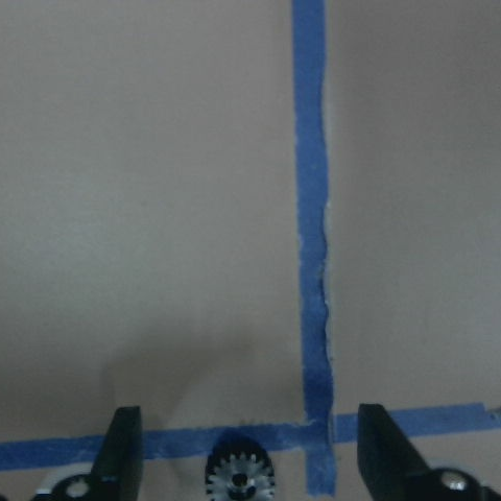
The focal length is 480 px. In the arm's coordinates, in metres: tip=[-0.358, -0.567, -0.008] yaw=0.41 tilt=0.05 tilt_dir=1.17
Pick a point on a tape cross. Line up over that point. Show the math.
Tape cross: at (318, 426)
Spot straight below the gripper: (248, 425)
Offset right in the picture: about 0.023 m
Offset up in the picture: about 0.000 m
Picture right, in the arm's axes = (cos(yaw), sin(yaw)) = (cos(0.41), sin(0.41)) = (0.917, 0.399)
Picture up, in the arm's axes = (-sin(yaw), cos(yaw)) = (-0.399, 0.917)
Move = offset right * picture right + offset up * picture up = 0.023 * (0.917, 0.399) + 0.000 * (-0.399, 0.917) = (0.021, 0.009) m
Goal = tip + move = (-0.358, -0.567) + (0.021, 0.009) = (-0.337, -0.558) m
Distance to move = sqrt(0.021^2 + 0.009^2) = 0.023 m
Lined up already (within 0.02 m)? 0.023 >= 0.02, so no
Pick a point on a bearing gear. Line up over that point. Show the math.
Bearing gear: at (238, 479)
Spot straight below the gripper: (248, 425)
Offset right in the picture: about -0.004 m
Offset up in the picture: about -0.015 m
Picture right, in the arm's axes = (cos(yaw), sin(yaw)) = (cos(0.41), sin(0.41)) = (0.917, 0.399)
Picture up, in the arm's axes = (-sin(yaw), cos(yaw)) = (-0.399, 0.917)
Move = offset right * picture right + offset up * picture up = -0.004 * (0.917, 0.399) + (-0.015) * (-0.399, 0.917) = (0.002, -0.015) m
Goal = tip + move = (-0.358, -0.567) + (0.002, -0.015) = (-0.356, -0.582) m
Distance to move = sqrt(0.002^2 + (-0.015)^2) = 0.015 m
Lined up already (within 0.02 m)? 0.015 < 0.02, so yes
